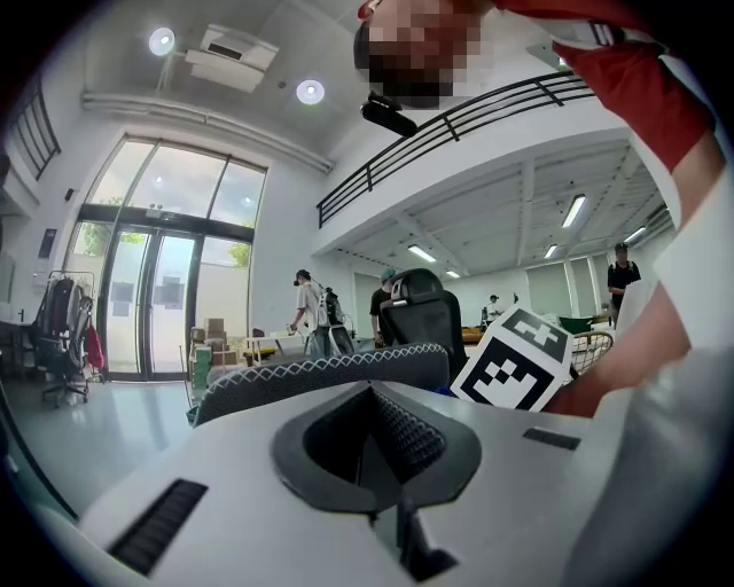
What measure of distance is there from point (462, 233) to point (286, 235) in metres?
3.469

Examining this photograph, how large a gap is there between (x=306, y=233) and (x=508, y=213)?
3.838 meters

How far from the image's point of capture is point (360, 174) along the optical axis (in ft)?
9.170

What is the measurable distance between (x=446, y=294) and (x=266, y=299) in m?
2.828

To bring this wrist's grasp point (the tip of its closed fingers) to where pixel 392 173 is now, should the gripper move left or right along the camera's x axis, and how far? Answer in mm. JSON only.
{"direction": "right", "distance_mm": 381}

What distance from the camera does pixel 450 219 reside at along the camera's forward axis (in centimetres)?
271.1

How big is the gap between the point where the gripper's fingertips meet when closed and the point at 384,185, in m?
2.677

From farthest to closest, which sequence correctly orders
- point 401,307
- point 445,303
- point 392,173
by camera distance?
1. point 392,173
2. point 401,307
3. point 445,303

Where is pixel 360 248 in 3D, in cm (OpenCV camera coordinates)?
(-10.9, -106.0, 380.5)

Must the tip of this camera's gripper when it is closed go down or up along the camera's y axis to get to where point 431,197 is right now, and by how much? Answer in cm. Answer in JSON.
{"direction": "up", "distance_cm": 147.7}

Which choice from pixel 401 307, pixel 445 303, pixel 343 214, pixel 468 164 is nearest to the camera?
pixel 445 303

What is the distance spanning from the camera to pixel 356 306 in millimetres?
4089

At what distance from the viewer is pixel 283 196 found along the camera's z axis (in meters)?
2.988

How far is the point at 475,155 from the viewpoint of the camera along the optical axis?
4.444 ft

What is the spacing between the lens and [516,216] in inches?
92.91

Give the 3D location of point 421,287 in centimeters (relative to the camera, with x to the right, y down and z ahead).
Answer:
(27.1, -3.8, 81.2)

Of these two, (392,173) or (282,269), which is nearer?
(392,173)

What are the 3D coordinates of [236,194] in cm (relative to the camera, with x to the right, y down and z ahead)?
(-244.3, -192.1, 255.6)

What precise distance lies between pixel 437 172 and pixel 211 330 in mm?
3338

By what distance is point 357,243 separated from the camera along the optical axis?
3.563 meters

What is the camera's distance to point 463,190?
6.669 ft

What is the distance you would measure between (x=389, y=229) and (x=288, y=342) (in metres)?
2.640

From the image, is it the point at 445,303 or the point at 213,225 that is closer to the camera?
the point at 445,303

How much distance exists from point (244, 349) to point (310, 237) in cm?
242.7

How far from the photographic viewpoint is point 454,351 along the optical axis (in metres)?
0.725

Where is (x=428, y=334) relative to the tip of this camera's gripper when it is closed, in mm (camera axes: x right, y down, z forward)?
(311, 146, 727)

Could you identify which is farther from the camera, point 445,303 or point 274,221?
point 274,221
